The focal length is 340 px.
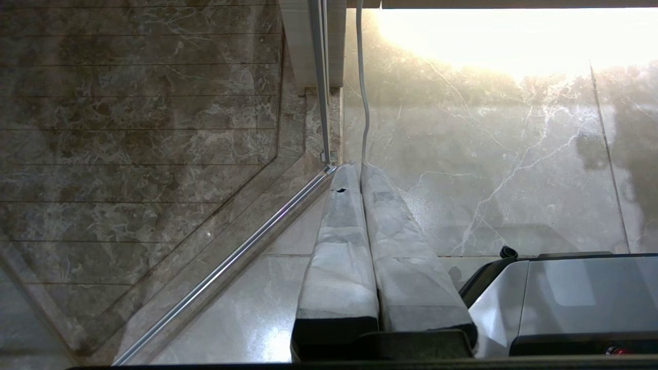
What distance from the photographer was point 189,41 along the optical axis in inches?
28.70

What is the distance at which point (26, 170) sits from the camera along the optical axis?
0.655m

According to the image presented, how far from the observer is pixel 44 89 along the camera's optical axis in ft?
2.302

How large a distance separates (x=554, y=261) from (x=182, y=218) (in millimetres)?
588

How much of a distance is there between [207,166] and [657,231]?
2.911 feet

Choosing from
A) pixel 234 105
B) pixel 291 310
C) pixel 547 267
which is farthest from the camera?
pixel 234 105

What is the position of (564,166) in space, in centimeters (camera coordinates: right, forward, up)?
(48.2, 67.3, 4.4)

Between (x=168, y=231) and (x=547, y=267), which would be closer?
(x=547, y=267)

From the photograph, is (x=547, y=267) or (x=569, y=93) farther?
(x=569, y=93)

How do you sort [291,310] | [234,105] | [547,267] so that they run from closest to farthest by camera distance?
[547,267] < [291,310] < [234,105]

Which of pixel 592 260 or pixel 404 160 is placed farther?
pixel 404 160

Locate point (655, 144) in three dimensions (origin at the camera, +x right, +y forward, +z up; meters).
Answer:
(0.681, 0.688, 0.092)

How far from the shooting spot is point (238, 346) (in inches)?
23.41

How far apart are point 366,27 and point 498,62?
29.8 cm

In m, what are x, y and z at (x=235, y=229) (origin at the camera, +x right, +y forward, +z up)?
(-0.171, 0.622, -0.077)

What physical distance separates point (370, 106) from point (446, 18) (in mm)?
249

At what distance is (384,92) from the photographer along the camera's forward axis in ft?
2.332

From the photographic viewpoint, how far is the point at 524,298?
1.310 ft

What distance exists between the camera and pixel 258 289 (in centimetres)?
61.8

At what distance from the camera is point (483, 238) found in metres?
0.640

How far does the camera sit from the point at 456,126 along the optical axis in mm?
691

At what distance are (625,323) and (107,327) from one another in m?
0.771

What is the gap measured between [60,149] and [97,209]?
0.155m
